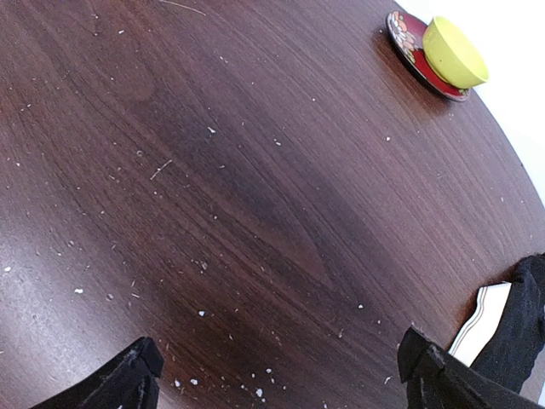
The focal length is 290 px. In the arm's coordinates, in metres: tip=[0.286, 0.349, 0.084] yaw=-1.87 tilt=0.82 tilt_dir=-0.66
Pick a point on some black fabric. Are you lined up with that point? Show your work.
Black fabric: at (506, 360)
Going straight down, the gripper lands at: (238, 335)
Offset right in the image ≈ 0.313 m
Offset up in the image ≈ -0.081 m
Image right, in the arm's axes = (cos(yaw), sin(yaw)) = (cos(-1.87), sin(-1.87)) = (-0.295, -0.956)
Image up, in the arm's axes = (-sin(yaw), cos(yaw)) = (0.956, -0.295)
Move = offset right · image right + offset up · image up = 0.313 · (-0.295, -0.956) + (-0.081) · (0.956, -0.295) = (-0.170, -0.275) m
New position = tip + move = (0.286, 0.349) + (-0.170, -0.275) = (0.116, 0.074) m
Distance to move = √((-0.170)² + (-0.275)²) = 0.323 m
Lined up (within 0.02 m)? 0.323 ≥ 0.02, so no
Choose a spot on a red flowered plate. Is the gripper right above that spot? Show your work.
Red flowered plate: at (405, 29)
Going straight down, the gripper lands at: (238, 335)
Offset right in the image ≈ 0.216 m
Offset up in the image ≈ 0.360 m
Image right, in the arm's axes = (cos(yaw), sin(yaw)) = (cos(-1.87), sin(-1.87)) = (-0.295, -0.956)
Image up, in the arm's axes = (-sin(yaw), cos(yaw)) = (0.956, -0.295)
Move = offset right · image right + offset up · image up = 0.216 · (-0.295, -0.956) + 0.360 · (0.956, -0.295) = (0.280, -0.313) m
New position = tip + move = (0.286, 0.349) + (0.280, -0.313) = (0.566, 0.036) m
Distance to move = √(0.280² + (-0.313)²) = 0.420 m
Lined up (within 0.02 m)? 0.420 ≥ 0.02, so no
